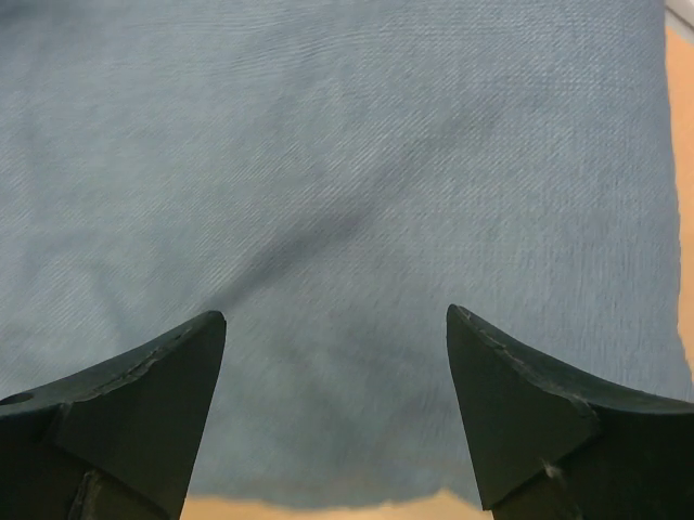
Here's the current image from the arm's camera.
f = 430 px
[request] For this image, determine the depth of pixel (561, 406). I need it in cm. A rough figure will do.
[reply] 7 cm
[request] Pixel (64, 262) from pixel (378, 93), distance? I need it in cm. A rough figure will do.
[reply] 19 cm
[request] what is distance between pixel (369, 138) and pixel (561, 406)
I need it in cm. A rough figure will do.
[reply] 19 cm
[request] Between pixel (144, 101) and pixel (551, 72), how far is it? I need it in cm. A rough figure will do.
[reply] 23 cm
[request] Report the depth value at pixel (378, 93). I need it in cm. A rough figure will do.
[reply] 23 cm
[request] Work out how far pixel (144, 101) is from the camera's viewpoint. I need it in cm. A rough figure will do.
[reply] 25 cm
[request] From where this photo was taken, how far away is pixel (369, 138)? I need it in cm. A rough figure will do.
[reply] 23 cm
